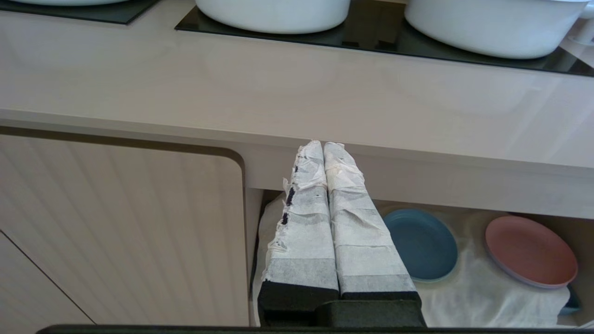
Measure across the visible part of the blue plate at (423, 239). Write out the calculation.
True span ≈ 18.3 cm
Edges: (408, 209), (442, 277)
Span in the image = sqrt((442 - 408)^2 + (277 - 209)^2) = 76 px
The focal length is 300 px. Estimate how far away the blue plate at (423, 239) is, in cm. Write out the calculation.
Distance from the camera = focal length * true span / span in the image = 300 * 18.3 / 76 = 72.2 cm
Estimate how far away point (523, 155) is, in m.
0.372
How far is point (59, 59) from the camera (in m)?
0.419
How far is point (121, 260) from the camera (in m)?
0.528
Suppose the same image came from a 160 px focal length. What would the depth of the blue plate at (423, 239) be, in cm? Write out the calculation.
Distance from the camera = focal length * true span / span in the image = 160 * 18.3 / 76 = 38.5 cm
